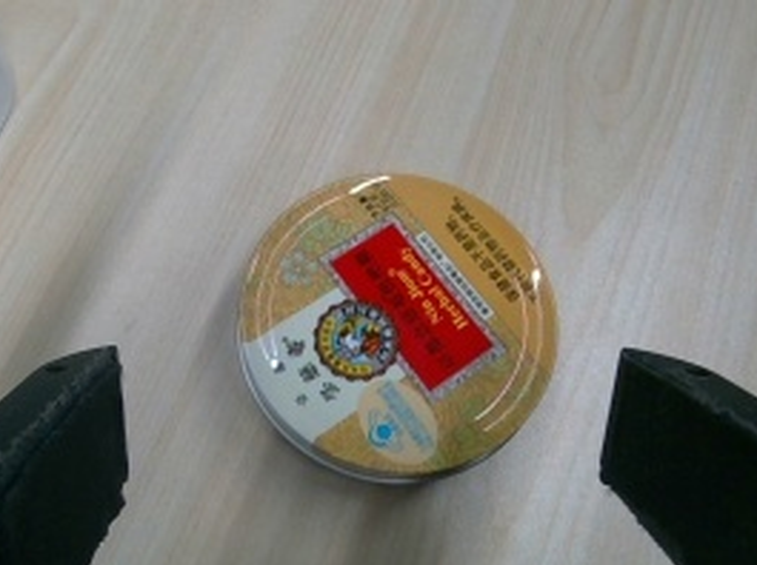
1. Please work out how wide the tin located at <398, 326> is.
approx. 6.9 cm
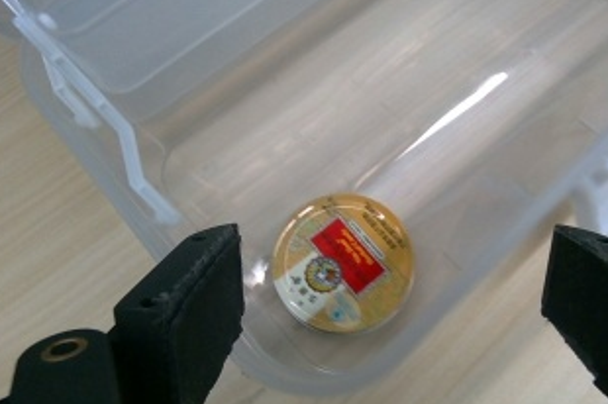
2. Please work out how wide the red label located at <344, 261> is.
approx. 1.5 cm
